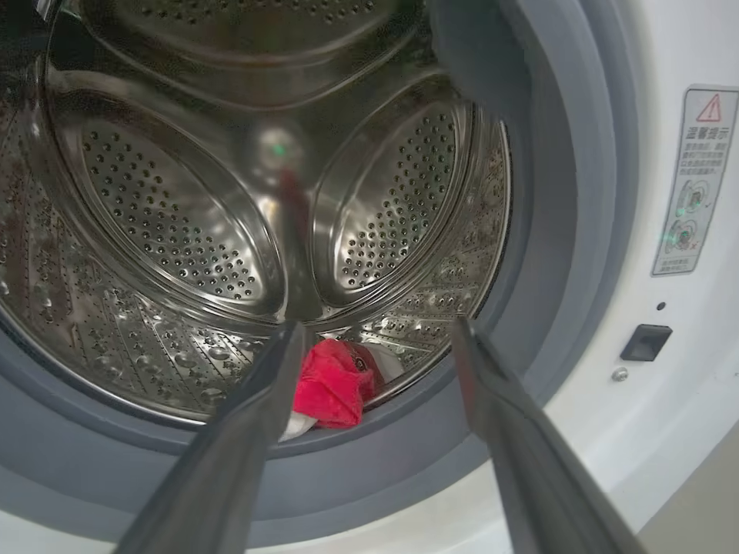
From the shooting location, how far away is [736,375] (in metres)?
0.189

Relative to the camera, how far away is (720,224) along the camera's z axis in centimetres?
16.0

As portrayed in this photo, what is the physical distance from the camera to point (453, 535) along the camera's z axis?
0.821 ft

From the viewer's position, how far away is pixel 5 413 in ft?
0.596

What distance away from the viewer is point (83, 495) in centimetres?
18.8

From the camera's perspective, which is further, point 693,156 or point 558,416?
point 558,416

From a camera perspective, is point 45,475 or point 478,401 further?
point 45,475

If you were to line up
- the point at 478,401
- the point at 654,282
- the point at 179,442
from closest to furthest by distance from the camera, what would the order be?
the point at 478,401 < the point at 654,282 < the point at 179,442

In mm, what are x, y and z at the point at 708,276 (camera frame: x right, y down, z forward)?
(164, 0, 173)

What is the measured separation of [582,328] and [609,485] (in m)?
0.124

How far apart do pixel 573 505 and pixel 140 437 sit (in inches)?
10.24

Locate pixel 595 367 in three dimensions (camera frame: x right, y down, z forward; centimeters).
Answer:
(11.9, 4.8, 19.4)

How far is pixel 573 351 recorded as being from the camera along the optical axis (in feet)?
0.598

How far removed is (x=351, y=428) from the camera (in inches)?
10.16

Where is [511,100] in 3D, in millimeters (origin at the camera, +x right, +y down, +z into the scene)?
(61, -75, 156)

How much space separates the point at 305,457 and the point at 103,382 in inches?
5.71

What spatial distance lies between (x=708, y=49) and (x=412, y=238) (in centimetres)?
38.5

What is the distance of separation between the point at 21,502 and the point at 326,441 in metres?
0.161

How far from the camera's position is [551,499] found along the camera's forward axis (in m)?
0.057

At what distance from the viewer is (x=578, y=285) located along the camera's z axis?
6.42 inches

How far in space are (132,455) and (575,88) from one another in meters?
0.287

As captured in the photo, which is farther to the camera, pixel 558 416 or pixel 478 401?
pixel 558 416

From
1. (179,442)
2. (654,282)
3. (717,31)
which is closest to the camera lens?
(717,31)
